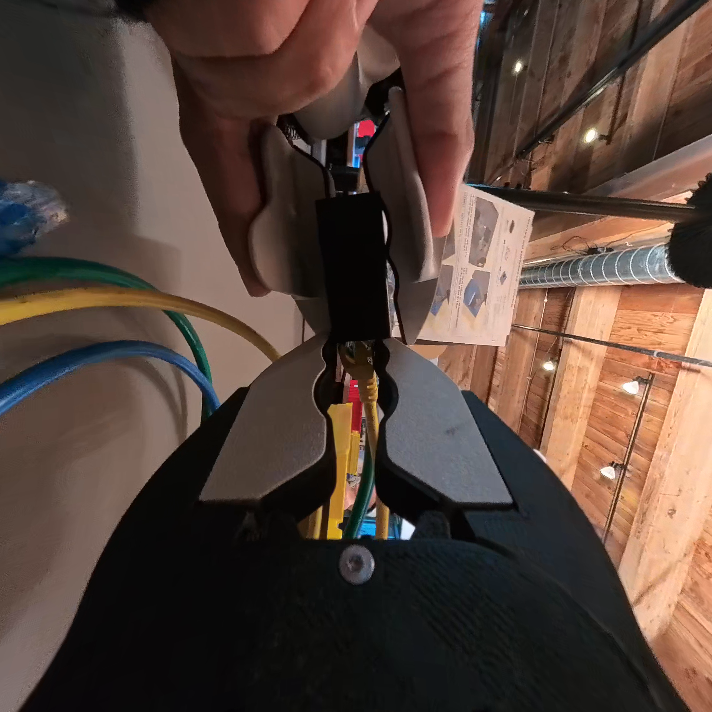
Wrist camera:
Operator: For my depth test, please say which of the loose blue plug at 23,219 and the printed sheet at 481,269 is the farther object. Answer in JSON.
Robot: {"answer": "printed sheet"}
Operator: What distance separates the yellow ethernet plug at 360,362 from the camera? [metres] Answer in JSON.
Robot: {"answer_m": 0.131}
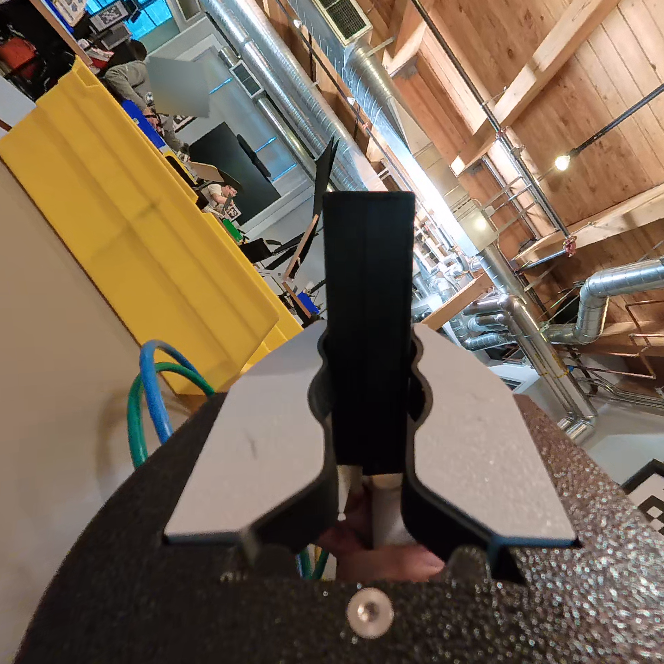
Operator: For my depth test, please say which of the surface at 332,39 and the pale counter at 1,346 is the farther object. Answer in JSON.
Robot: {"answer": "surface at 332,39"}
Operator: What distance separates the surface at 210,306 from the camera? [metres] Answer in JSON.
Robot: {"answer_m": 0.303}
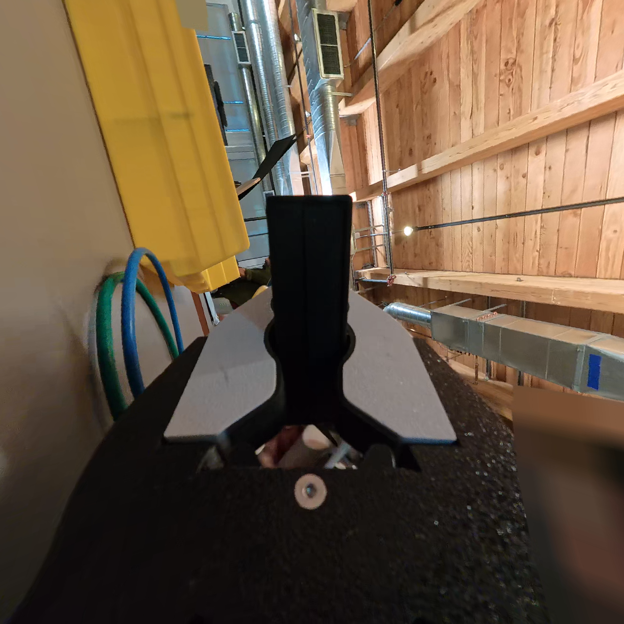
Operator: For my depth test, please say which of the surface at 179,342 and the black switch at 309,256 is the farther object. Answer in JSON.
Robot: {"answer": "surface at 179,342"}
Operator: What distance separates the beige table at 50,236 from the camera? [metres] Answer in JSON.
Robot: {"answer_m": 0.117}
